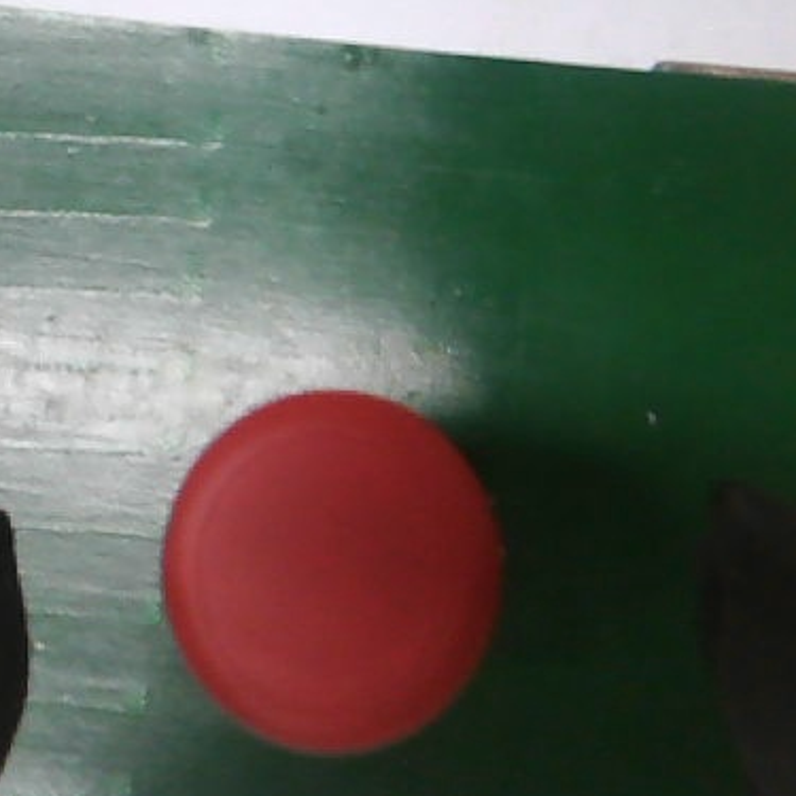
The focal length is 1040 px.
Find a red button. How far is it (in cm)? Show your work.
Pixel: (336, 546)
Endpoints: (210, 447), (456, 694)
Size in pixels = √((456 - 210)² + (694 - 447)²) = 349 px
Actual size ≈ 3.8 cm
Distance = focal length × actual size / size in pixels = 1040 × 3.8 / 349 = 11.3 cm
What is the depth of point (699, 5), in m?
0.273
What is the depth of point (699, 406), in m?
0.189
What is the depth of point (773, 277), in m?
0.192
